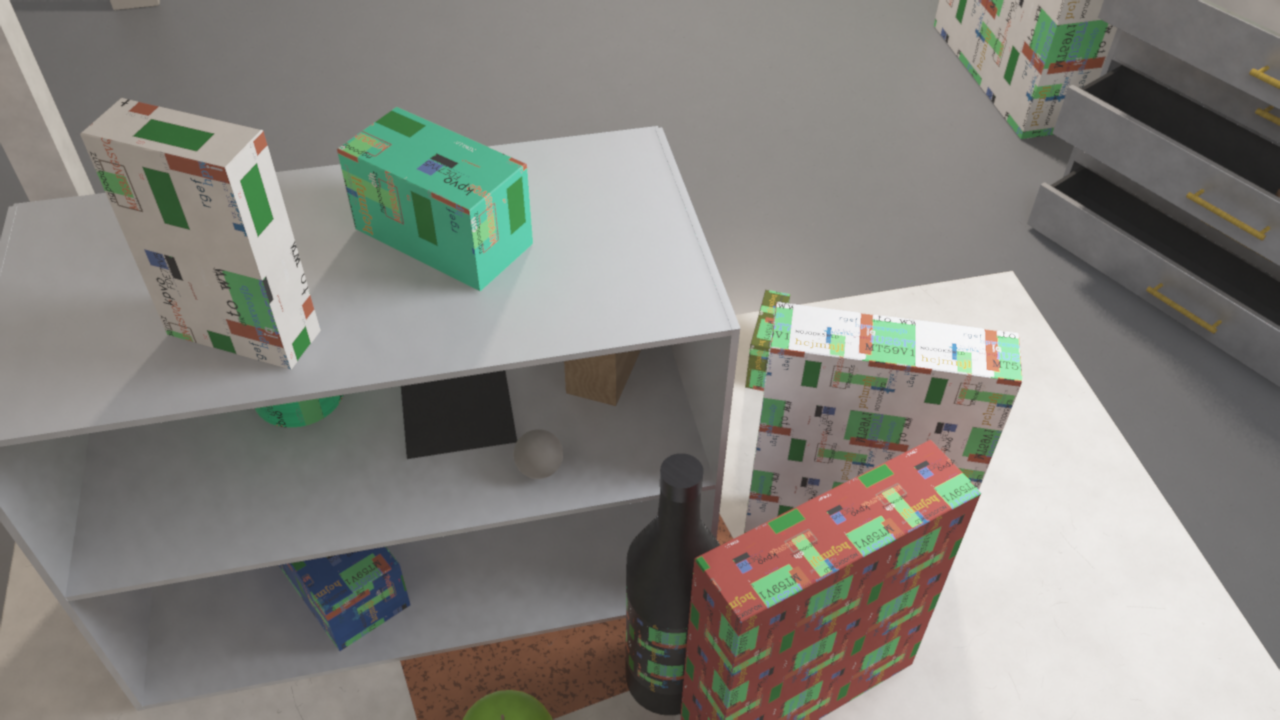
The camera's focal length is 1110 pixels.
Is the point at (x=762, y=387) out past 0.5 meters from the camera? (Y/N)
Y
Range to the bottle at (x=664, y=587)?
0.821 meters
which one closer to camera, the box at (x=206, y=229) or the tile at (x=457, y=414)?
the box
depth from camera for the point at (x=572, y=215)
0.848 meters
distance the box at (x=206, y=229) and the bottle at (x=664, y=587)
0.402 meters
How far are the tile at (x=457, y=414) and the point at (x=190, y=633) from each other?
0.326 meters
